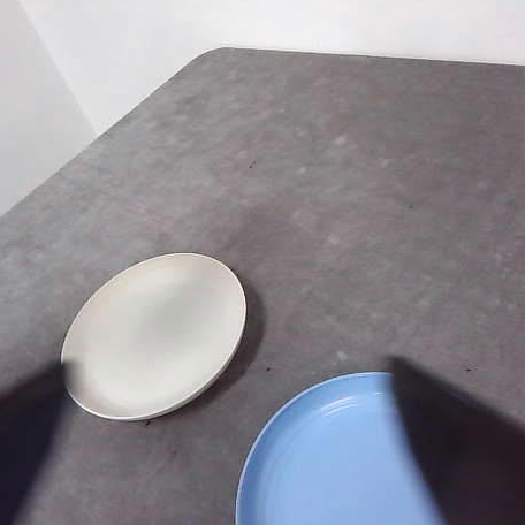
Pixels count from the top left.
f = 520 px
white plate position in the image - (157,335)
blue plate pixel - (347,464)
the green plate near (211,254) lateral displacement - No green plate in this image
